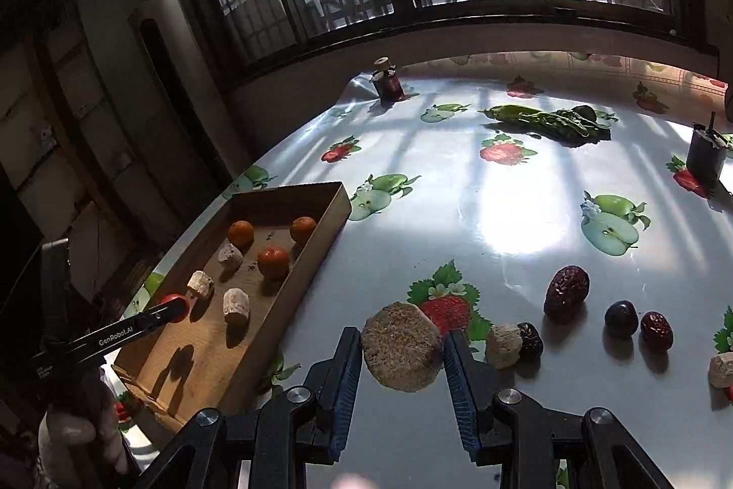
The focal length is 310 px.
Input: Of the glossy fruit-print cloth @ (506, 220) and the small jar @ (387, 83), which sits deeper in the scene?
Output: small jar
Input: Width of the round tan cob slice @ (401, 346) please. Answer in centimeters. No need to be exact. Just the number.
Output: 3
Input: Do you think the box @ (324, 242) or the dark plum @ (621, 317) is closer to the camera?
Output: dark plum
